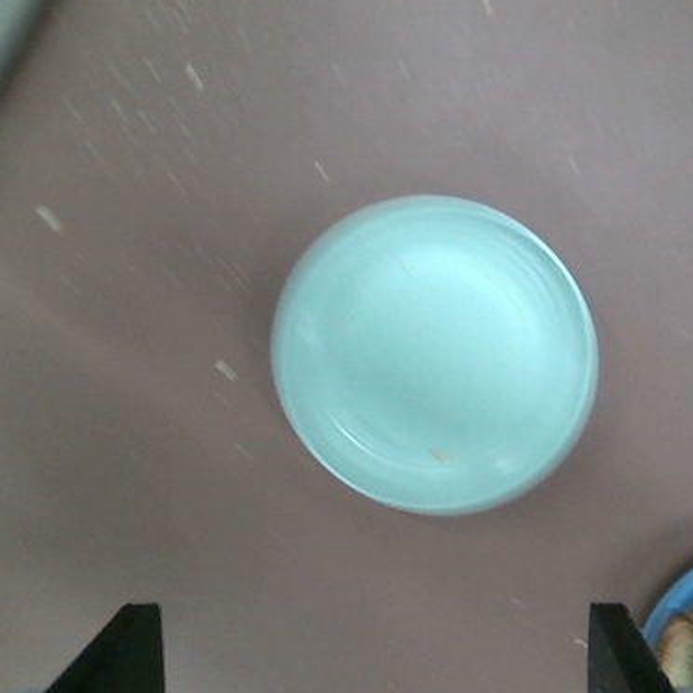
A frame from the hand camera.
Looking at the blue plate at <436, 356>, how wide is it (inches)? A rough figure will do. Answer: Around 8 in.
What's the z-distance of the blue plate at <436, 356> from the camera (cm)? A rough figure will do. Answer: Around 47 cm.
